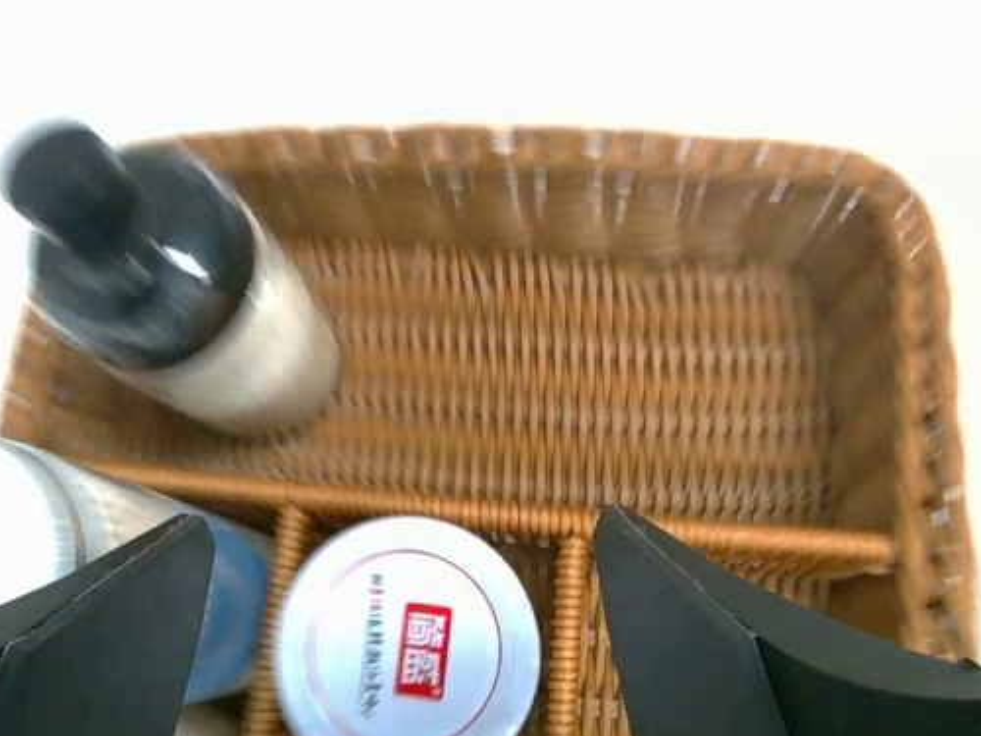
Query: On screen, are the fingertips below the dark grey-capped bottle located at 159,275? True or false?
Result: true
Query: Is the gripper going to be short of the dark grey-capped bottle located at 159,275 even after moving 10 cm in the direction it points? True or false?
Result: false
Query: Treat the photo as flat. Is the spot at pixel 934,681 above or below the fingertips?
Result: below
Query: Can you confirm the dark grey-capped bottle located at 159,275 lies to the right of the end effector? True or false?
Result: false
